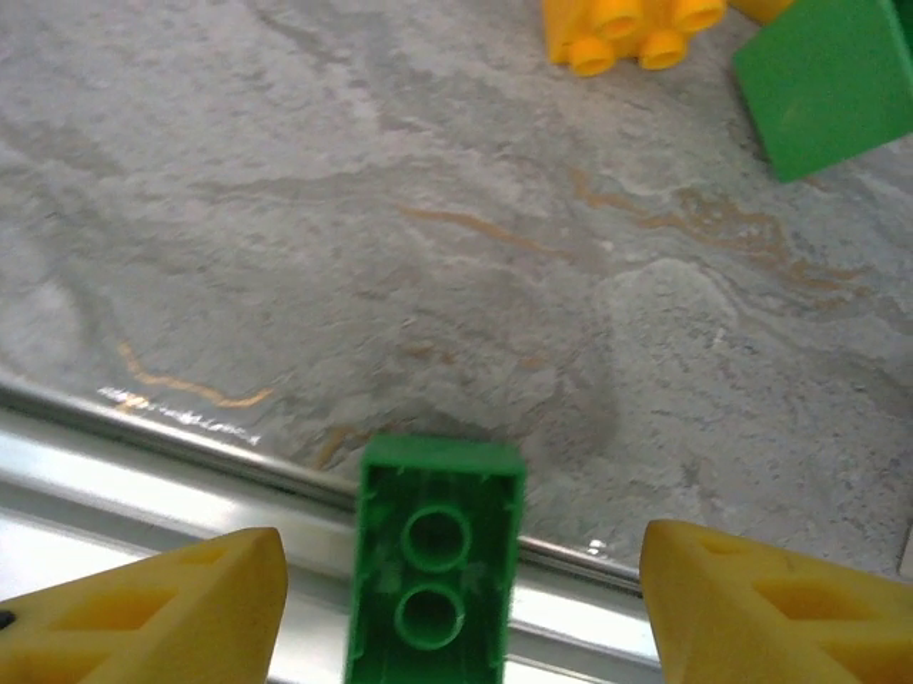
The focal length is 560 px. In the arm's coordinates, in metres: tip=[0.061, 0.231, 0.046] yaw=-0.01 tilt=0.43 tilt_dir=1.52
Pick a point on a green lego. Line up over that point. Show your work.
Green lego: at (825, 74)
Where the gripper would land: (462, 512)
Gap right in the image ≈ 0.069 m
Gap up in the image ≈ 0.085 m
Image right, in the arm's axes = (cos(yaw), sin(yaw)) = (cos(-0.01), sin(-0.01)) = (1.000, -0.010)
Image up, in the arm's axes = (-sin(yaw), cos(yaw)) = (0.010, 1.000)
Move = gap right × image right + gap up × image up = 0.069 × (1.000, -0.010) + 0.085 × (0.010, 1.000) = (0.070, 0.084) m
New position = tip + move = (0.061, 0.231) + (0.070, 0.084) = (0.131, 0.315) m
Distance to move = √(0.070² + 0.084²) = 0.109 m
Lined up before moving (within 0.02 m)? 0.109 ≥ 0.02, so no
